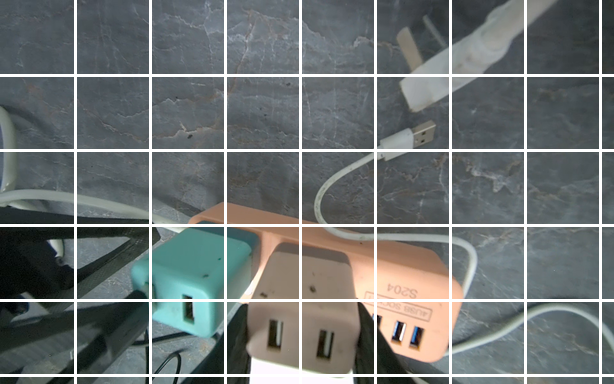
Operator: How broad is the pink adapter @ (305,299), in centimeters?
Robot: I'd say 3.7 centimetres.
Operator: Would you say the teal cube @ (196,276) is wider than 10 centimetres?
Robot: No.
